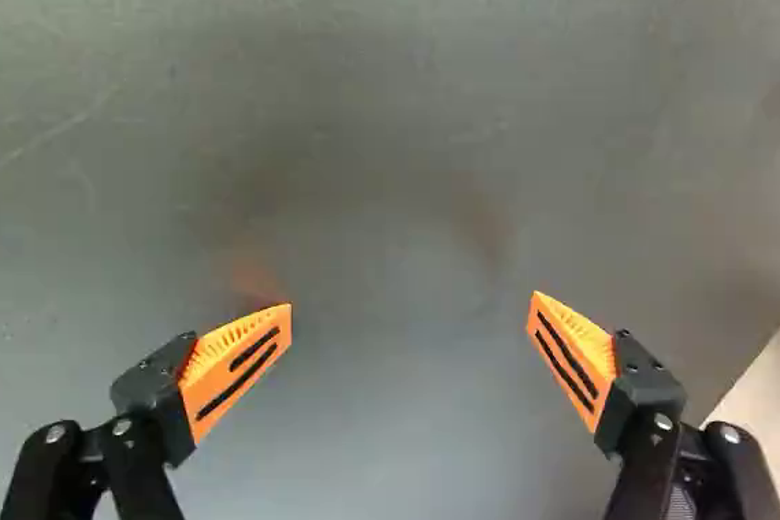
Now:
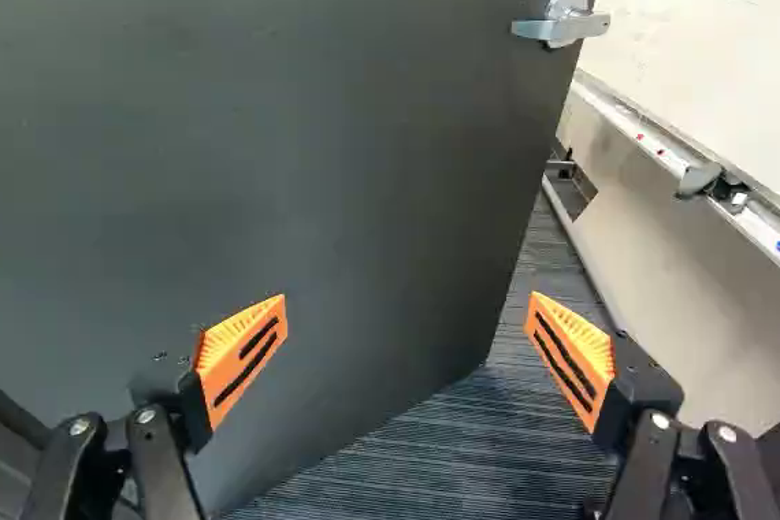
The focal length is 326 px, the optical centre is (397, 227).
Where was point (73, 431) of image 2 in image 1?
on the gripper
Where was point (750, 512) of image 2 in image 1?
on the gripper
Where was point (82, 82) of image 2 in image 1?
out of view
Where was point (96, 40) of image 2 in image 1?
out of view
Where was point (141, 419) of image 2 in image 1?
on the gripper
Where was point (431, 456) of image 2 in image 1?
out of view
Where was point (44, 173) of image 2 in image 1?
out of view
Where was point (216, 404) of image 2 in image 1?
on the gripper
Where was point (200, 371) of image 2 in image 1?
on the gripper
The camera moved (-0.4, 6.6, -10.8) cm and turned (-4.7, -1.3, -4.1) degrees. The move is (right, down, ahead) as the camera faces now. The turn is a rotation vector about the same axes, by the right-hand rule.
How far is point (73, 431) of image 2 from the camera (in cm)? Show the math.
In image 1: it moves with the camera, so can't triangulate
Depth by eye ≈ 9.5 cm
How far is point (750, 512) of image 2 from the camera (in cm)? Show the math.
In image 1: it moves with the camera, so can't triangulate
Depth by eye ≈ 7.6 cm
